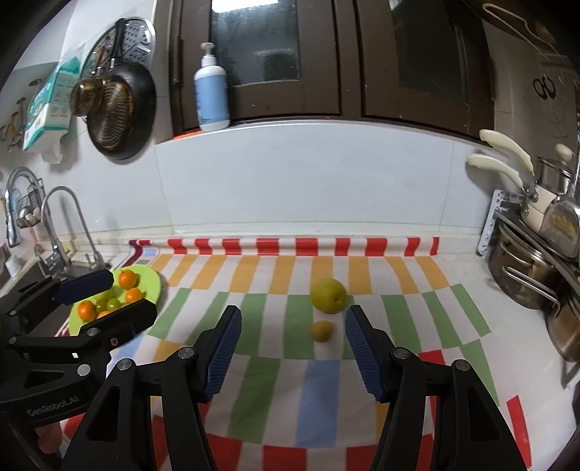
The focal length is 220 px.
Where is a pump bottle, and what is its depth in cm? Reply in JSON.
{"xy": [212, 97], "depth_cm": 31.7}
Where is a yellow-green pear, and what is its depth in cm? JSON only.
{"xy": [328, 293], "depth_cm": 29.0}
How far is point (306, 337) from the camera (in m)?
0.273
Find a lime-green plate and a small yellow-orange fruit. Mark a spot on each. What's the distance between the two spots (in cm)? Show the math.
Lime-green plate: pixel (154, 286), depth ~ 34.1 cm
Small yellow-orange fruit: pixel (322, 330), depth ~ 25.9 cm
Offset in the image plane ~ 28.4 cm
Depth offset = 34.1 - 25.9 = 8.2 cm
Straight-line distance = sqrt(offset in the image plane**2 + depth offset**2) = sqrt(28.4**2 + 8.2**2) = 29.6 cm
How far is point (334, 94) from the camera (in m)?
0.352
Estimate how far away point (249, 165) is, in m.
0.376
